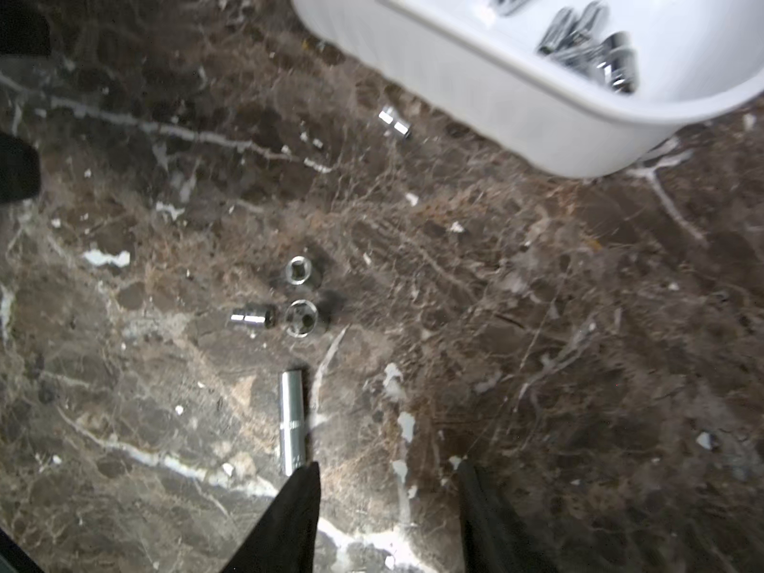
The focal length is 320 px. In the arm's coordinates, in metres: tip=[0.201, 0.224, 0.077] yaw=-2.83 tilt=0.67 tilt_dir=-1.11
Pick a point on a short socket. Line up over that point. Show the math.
Short socket: pixel (253, 317)
Going straight down, the gripper lands at: (401, 431)
Gap right in the image: about -0.075 m
Gap up in the image: about 0.050 m
Image right, in the arm's axes = (cos(yaw), sin(yaw)) = (cos(-2.83), sin(-2.83)) = (-0.952, -0.307)
Image up, in the arm's axes = (-sin(yaw), cos(yaw)) = (0.307, -0.952)
Move = gap right * image right + gap up * image up = -0.075 * (-0.952, -0.307) + 0.050 * (0.307, -0.952) = (0.087, -0.025) m
Goal = tip + move = (0.201, 0.224) + (0.087, -0.025) = (0.288, 0.199) m
Distance to move = sqrt(0.087^2 + (-0.025)^2) = 0.091 m
Lined up already (within 0.02 m)? 0.091 >= 0.02, so no
